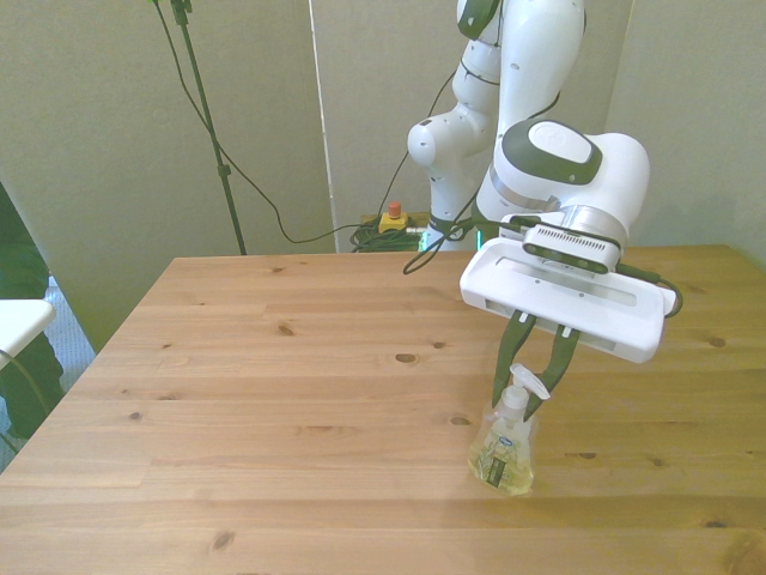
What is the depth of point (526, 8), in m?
0.591
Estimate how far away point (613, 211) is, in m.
0.488
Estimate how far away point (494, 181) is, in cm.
55.0
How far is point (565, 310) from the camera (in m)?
0.462
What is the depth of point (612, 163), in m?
0.513
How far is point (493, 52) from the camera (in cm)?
61.4
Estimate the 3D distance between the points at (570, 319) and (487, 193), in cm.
19.5
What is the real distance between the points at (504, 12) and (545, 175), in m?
0.246
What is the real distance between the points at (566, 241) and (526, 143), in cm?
11.6
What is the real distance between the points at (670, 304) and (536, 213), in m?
0.176
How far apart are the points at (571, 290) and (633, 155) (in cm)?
18.0
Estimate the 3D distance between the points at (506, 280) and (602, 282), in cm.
9.3
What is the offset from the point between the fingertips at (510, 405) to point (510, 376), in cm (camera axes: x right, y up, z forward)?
0.4, 2.4, 1.4
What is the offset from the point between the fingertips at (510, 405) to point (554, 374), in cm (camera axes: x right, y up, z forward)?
4.3, 2.9, 0.3
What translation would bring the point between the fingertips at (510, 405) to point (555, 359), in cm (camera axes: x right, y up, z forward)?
4.3, 4.3, 0.1
